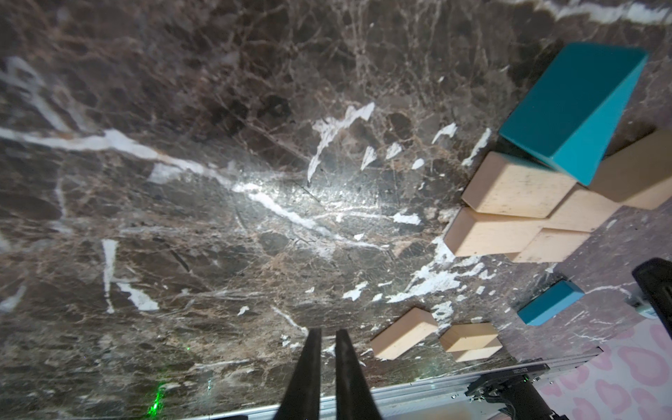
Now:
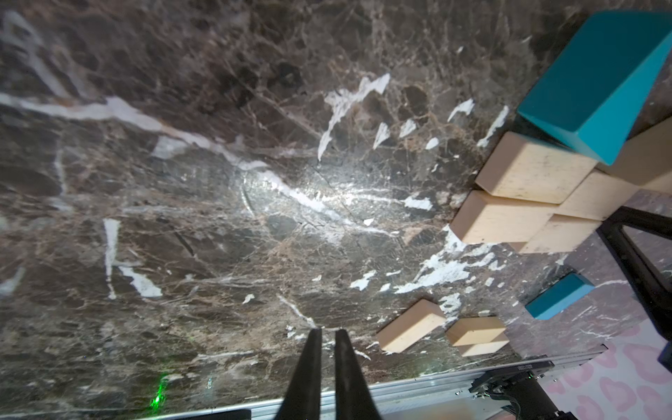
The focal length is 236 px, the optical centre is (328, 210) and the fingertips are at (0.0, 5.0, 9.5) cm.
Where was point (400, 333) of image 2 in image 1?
[394, 340]
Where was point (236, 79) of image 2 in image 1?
[228, 111]
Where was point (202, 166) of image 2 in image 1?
[197, 189]
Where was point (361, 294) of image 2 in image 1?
[354, 304]
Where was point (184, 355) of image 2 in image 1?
[181, 364]
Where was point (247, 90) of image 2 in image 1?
[238, 121]
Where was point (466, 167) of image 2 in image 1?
[452, 184]
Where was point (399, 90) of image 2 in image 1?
[384, 116]
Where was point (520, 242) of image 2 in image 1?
[513, 252]
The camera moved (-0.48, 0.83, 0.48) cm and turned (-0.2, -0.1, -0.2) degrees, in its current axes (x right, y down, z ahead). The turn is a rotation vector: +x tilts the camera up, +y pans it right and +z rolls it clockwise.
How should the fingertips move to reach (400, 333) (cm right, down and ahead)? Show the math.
Match in image 1: (394, 340)
Lens distortion: small
Without the rotation = (394, 340) rotated by (0.2, 0.1, 0.2) degrees = (394, 339)
Shift in x = 394 - 400 = -6 px, too small to triangulate
Estimated depth ≈ 20.8 cm
Right of the camera ≈ 6.4 cm
Down from the camera ≈ 10.2 cm
Offset = (right, down, depth) - fingertips = (6.4, 10.2, 20.8) - (0.0, 5.0, 9.5) = (6.4, 5.2, 11.3) cm
Between the fingers? no
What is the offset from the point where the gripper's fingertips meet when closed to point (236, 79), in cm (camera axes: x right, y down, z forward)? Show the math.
Match in image 1: (228, 111)
Lens distortion: small
Without the rotation = (228, 111) rotated by (0.2, 0.1, 0.2) degrees = (229, 110)
Shift in y = 110 - 79 = 31 px
Pixels from centre = 110 - 210 = -100 px
Depth = (focal length × move down - pixels from centre × move ahead) / shift = (236 × 0.83 - (-100) × 0.48) / 31 = (195.88 - (-48)) / 31 = 243.88 / 31 = 7.9 cm
Right of the camera ≈ -3.1 cm
Down from the camera ≈ -4.1 cm
Offset = (right, down, depth) - fingertips = (-3.1, -4.1, 7.9) - (0.0, 5.0, 9.5) = (-3.1, -9.1, -1.6) cm
Between the fingers? no
